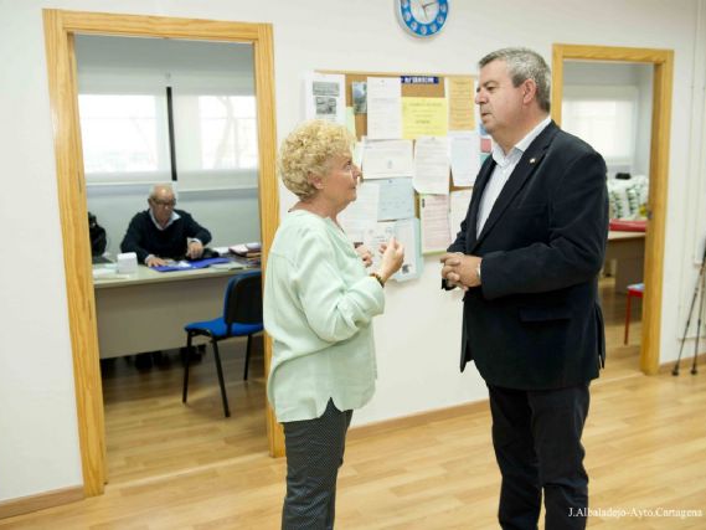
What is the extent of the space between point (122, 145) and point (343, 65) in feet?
12.0

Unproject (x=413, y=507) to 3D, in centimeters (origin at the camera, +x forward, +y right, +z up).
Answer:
(274, 25, -100)

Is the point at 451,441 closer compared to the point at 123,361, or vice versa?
the point at 451,441

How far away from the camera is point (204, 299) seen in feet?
14.9

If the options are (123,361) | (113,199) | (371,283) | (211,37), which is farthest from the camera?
(113,199)

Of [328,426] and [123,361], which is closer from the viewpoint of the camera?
[328,426]

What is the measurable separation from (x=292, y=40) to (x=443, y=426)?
213 cm

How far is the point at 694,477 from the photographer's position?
290 cm

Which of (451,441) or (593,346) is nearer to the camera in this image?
(593,346)

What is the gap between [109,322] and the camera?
4.26 meters

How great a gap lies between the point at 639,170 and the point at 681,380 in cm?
500

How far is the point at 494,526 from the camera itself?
256 cm

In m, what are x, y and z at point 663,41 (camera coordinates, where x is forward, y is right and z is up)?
(4.02, 1.88, 1.36)

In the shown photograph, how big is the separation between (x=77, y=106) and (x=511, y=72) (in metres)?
1.81

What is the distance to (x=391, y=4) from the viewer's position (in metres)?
3.23

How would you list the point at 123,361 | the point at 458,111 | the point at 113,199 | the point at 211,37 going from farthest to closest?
the point at 113,199 → the point at 123,361 → the point at 458,111 → the point at 211,37

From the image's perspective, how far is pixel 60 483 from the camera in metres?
2.84

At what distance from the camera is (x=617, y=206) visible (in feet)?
21.5

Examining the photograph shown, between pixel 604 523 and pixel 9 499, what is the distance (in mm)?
2420

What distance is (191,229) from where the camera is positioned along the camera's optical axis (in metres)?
4.92

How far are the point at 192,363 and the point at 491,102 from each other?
12.0ft

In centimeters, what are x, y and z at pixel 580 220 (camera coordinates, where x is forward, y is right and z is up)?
(173, 60, 12)

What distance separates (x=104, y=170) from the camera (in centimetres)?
607
